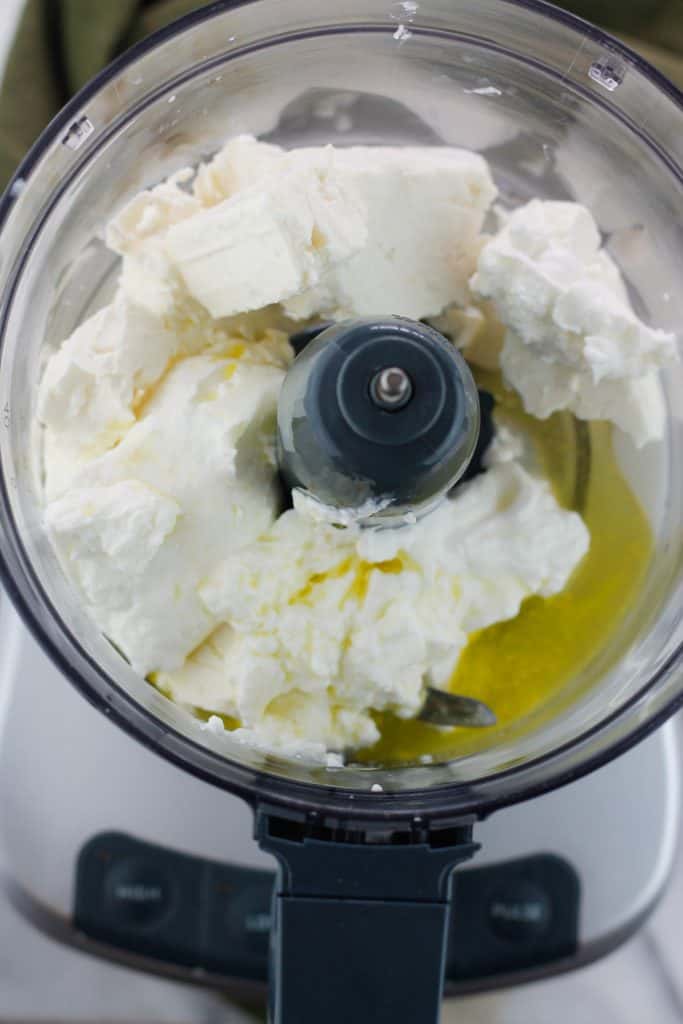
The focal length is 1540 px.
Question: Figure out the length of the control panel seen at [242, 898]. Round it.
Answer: about 6 inches

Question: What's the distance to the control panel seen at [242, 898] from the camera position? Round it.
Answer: about 20 inches

